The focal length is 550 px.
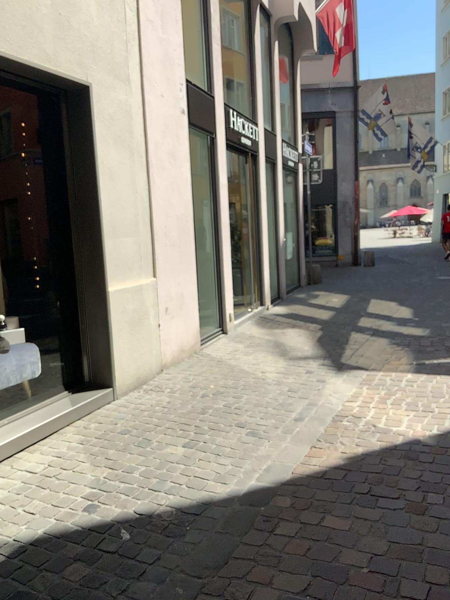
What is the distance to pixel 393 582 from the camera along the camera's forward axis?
6.58ft

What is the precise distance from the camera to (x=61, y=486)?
287 centimetres

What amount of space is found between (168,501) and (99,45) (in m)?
3.26

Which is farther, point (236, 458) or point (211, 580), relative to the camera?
point (236, 458)

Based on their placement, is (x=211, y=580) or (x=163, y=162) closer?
(x=211, y=580)

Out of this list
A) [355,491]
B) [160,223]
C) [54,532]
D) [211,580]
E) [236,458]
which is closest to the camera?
[211,580]

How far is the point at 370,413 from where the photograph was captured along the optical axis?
12.0 ft

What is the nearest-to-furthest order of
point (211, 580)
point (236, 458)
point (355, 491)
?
point (211, 580)
point (355, 491)
point (236, 458)

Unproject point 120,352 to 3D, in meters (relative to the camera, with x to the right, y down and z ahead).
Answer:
(-0.83, 0.42, 4.36)

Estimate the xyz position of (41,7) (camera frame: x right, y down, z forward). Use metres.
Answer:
(-1.16, -1.85, 3.44)

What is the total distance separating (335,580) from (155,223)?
3399 millimetres

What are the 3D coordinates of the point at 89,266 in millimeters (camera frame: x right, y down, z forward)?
(-998, -250, 4038)

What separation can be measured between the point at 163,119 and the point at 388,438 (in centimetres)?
337

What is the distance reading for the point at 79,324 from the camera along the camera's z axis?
4128mm

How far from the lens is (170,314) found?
4940 mm

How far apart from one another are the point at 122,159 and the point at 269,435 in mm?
2495

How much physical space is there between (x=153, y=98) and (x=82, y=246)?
1.64 meters

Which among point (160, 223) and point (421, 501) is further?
point (160, 223)

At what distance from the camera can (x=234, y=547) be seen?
231 centimetres

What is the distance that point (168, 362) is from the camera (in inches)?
194

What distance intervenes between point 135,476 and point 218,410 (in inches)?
38.8

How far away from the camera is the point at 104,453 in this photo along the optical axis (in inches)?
128

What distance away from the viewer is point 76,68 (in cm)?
379
